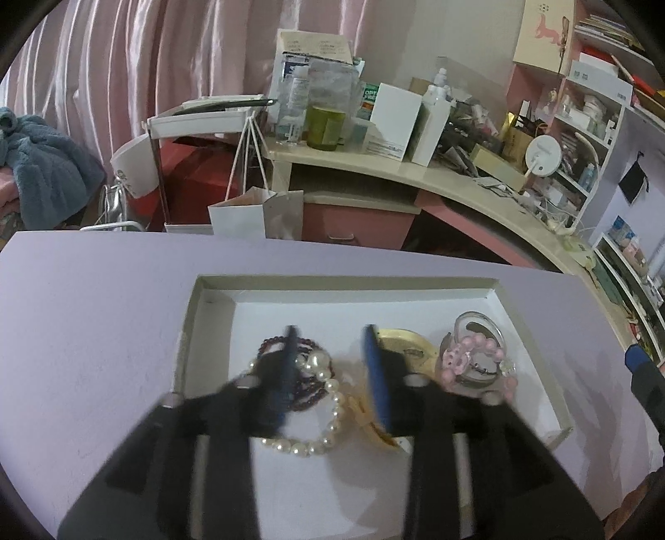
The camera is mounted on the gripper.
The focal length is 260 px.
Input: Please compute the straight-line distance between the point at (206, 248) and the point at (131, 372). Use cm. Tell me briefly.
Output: Around 14.1 cm.
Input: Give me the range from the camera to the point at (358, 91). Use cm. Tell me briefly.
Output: It's 49.8 cm away.
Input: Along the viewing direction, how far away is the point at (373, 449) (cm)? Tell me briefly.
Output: About 13.2 cm from the camera.
